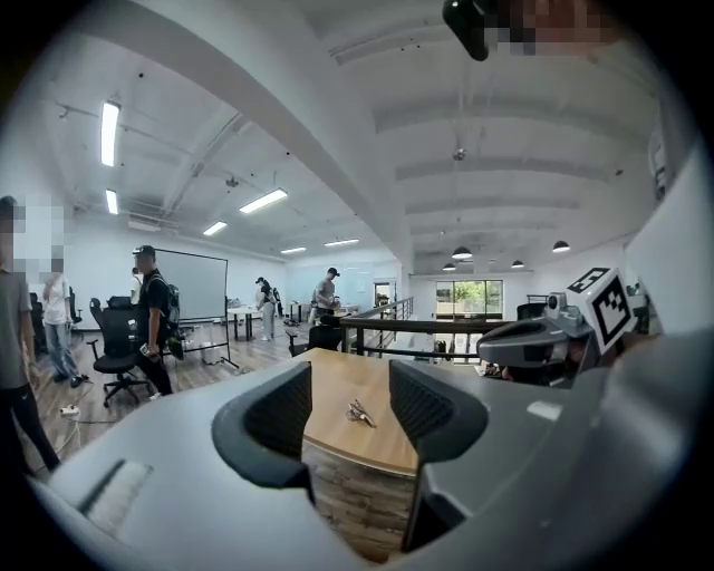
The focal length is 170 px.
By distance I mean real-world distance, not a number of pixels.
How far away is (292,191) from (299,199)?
374mm

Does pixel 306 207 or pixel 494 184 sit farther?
pixel 306 207

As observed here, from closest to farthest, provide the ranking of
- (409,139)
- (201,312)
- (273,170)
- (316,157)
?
(316,157)
(201,312)
(409,139)
(273,170)

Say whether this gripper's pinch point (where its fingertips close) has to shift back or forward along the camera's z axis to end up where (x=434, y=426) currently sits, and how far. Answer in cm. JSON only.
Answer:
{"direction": "back", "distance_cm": 6.1}

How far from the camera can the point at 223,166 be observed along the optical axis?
2.457 meters

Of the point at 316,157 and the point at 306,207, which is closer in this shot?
the point at 316,157

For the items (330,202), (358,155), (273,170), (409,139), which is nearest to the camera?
(358,155)

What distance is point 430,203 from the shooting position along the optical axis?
4.090m

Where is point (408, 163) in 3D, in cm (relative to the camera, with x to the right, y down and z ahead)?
(110.4, -237.8, 281.8)

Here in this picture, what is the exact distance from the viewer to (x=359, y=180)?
1.501 metres

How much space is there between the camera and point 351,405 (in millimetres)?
611

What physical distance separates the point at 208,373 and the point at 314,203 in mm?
4471

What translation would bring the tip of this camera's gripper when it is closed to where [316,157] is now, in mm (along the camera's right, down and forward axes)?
(-266, -945, 905)

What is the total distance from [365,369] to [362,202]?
5.145ft

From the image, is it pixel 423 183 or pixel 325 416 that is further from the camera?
pixel 423 183

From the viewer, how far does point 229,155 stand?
2.226 meters

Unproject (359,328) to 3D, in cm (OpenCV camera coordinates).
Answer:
(5.6, 36.7, 134.9)

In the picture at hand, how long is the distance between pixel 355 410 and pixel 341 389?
200mm

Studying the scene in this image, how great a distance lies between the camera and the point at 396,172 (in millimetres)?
3103

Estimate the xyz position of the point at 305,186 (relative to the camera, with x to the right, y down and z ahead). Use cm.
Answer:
(-113.0, -230.2, 359.5)

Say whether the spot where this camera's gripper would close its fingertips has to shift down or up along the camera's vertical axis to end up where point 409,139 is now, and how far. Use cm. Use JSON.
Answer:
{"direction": "up", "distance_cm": 249.5}

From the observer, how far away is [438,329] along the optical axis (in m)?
1.079

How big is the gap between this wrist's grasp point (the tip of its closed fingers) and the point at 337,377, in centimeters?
90.9

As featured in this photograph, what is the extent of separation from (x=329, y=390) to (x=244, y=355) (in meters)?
2.997

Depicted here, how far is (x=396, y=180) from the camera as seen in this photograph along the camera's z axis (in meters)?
3.339

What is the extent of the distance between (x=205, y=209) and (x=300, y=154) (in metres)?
4.953

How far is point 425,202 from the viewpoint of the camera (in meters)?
4.070
